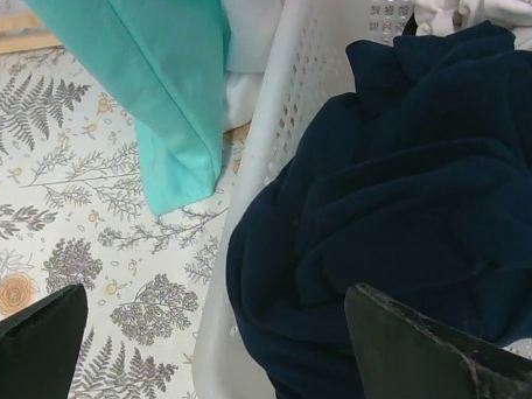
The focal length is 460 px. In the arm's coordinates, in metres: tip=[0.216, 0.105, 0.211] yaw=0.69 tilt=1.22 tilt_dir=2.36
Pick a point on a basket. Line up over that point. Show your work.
Basket: at (278, 92)
Where the gripper would land: (258, 327)
Error right in the image ≈ 0.012 m
Error up in the image ≈ 0.151 m
Image right, in the arm's axes = (cos(yaw), sin(yaw)) = (cos(0.69), sin(0.69)) = (0.771, 0.637)
Image up, in the arm's axes = (-sin(yaw), cos(yaw)) = (-0.637, 0.771)
Move = error right × image right + error up × image up = 0.012 × (0.771, 0.637) + 0.151 × (-0.637, 0.771) = (-0.087, 0.124) m
Goal = tip + move = (0.216, 0.105) + (-0.087, 0.124) = (0.129, 0.229) m
Distance to move = √((-0.087)² + 0.124²) = 0.151 m
Already lined up (within 0.02 m)? 0.151 ≥ 0.02, so no
